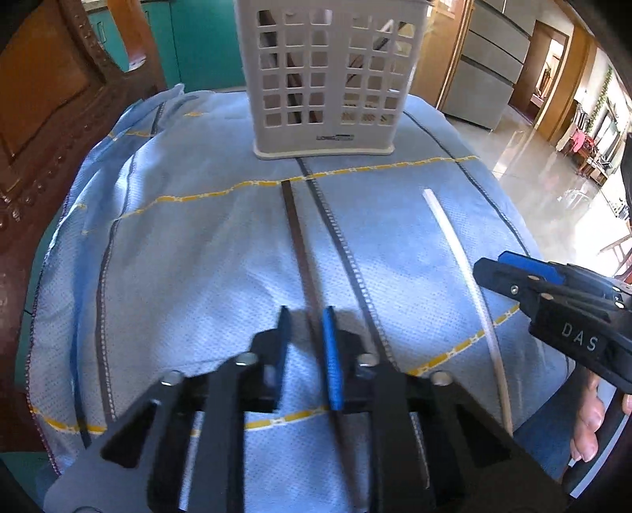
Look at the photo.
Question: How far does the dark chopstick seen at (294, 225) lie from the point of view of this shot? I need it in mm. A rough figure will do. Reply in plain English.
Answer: The dark chopstick seen at (294, 225) lies at roughly 160 mm from the camera.

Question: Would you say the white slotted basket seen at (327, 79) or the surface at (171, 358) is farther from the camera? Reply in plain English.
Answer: In terms of distance to the camera, between the white slotted basket seen at (327, 79) and the surface at (171, 358) the larger belongs to the white slotted basket seen at (327, 79).

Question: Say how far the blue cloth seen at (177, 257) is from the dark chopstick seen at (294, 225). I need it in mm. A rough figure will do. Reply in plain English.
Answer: Going straight from the blue cloth seen at (177, 257) to the dark chopstick seen at (294, 225) covers 80 mm.

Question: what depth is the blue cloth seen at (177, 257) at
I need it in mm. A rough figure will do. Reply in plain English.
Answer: The distance between the lens and the blue cloth seen at (177, 257) is 141 mm.

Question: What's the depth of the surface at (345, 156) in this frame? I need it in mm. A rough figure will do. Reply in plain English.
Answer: The camera sees the surface at (345, 156) at a depth of 205 mm.

